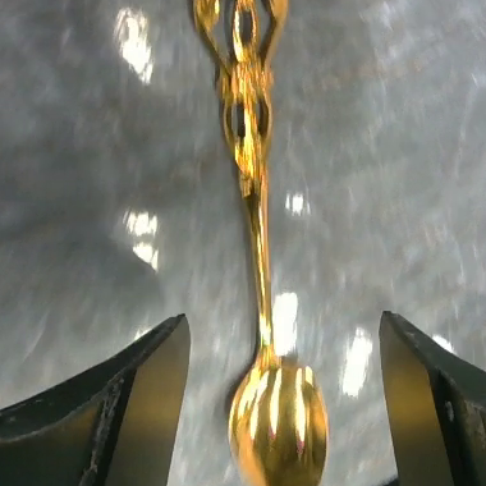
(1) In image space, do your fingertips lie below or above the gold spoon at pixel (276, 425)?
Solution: above
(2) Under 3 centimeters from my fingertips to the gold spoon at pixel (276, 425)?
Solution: no
